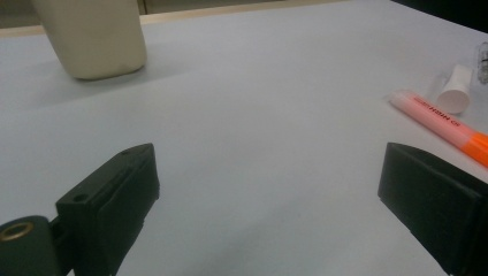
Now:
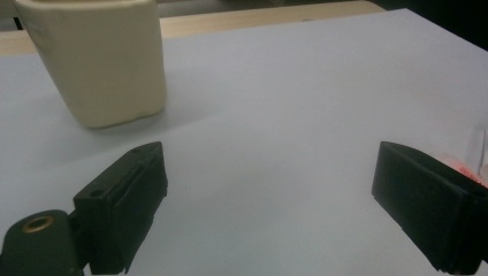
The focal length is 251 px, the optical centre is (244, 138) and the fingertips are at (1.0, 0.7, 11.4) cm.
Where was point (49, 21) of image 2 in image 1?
out of view
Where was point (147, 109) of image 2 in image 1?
[128, 63]
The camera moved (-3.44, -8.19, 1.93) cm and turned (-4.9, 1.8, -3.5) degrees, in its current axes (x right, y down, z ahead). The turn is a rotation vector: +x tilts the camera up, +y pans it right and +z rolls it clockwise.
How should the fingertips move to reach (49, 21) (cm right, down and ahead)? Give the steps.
Match in image 1: out of view, so can't triangulate
Depth ~ 15.1 cm
Right of the camera ~ -11.9 cm
Down from the camera ~ -7.1 cm
From the fingertips = (right, down, depth) - fingertips = (-11.9, -7.1, 15.1) - (1.0, 0.7, 11.4) = (-12.9, -7.8, 3.7) cm
If I closed now, would that point be between the fingertips? no
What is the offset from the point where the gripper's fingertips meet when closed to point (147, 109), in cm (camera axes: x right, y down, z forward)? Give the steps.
Match in image 1: (128, 63)
Lens distortion: small
Without the rotation = (128, 63) rotated by (4.9, -1.8, 3.5) degrees = (120, 30)
Parallax in y = 30 - 109 = -79 px
Pixels from centre = 30 - 138 = -108 px
Depth = (focal length * move down - pixels from centre * move ahead) / parallax = (251 * (-8.19) - (-108) * 1.93) / (-79) = (-2055.69 - (-208.44)) / (-79) = -1847.25 / (-79) = 23.4 cm
Right of the camera = (x - centre x) * depth / focal length = (147 - 244) * 23.4 / 251 = -9.0 cm
Down from the camera = (y - centre y) * depth / focal length = (109 - 138) * 23.4 / 251 = -2.7 cm
From the fingertips = (right, down, depth) - fingertips = (-9.0, -2.7, 23.4) - (1.0, 0.7, 11.4) = (-10.0, -3.4, 12.0) cm
If I closed now, would that point be between the fingertips? no
